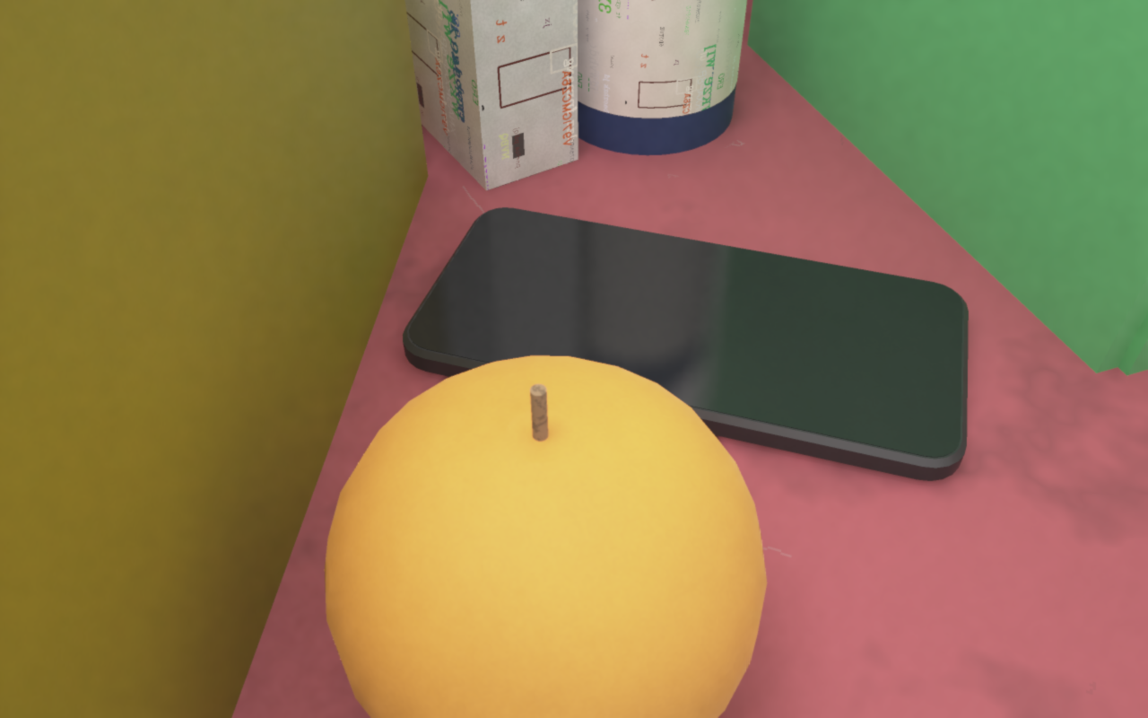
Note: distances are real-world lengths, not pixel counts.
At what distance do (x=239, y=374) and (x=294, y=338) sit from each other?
0.03 metres

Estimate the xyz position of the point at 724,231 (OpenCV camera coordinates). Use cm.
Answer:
(4.9, -4.1, 30.6)

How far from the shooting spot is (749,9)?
0.43 meters

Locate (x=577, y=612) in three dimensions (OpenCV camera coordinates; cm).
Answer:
(0.0, 3.6, 13.4)

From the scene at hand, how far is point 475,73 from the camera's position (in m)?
0.29

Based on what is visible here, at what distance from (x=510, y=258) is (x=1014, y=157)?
0.484ft

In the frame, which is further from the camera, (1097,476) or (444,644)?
(1097,476)

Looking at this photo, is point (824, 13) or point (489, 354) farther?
point (824, 13)

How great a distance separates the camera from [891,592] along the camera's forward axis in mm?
209

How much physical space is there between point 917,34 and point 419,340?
18.2 cm

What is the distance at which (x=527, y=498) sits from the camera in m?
0.14

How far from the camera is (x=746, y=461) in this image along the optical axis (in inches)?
9.32

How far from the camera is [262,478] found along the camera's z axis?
0.20 meters

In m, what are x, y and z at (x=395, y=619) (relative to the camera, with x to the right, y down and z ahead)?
(-0.026, 0.038, 0.140)

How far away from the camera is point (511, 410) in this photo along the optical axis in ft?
0.50

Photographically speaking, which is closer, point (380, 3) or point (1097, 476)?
point (1097, 476)

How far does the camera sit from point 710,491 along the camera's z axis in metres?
0.15

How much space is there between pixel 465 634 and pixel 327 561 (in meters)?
0.04

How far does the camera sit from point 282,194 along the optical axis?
0.20 metres

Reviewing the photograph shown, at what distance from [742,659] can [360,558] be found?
63 millimetres

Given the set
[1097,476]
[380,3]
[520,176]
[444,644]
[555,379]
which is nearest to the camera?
[444,644]

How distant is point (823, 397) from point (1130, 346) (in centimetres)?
8.8

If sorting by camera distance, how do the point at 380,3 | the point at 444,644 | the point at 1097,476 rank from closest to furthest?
1. the point at 444,644
2. the point at 1097,476
3. the point at 380,3
